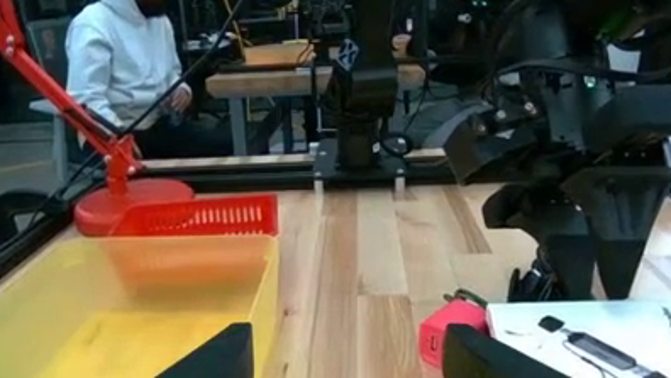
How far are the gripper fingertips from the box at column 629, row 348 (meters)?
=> 0.276
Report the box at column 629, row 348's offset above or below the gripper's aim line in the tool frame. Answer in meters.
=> 0.104 down
